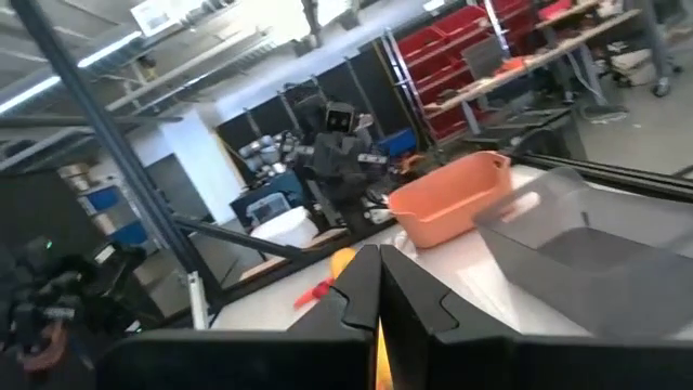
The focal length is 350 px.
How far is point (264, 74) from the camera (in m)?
3.991
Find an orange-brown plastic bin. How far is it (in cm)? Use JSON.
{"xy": [436, 204], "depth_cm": 68.1}
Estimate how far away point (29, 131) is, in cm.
347.7
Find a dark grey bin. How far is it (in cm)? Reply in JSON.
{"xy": [590, 245], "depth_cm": 40.0}
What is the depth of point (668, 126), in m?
2.336
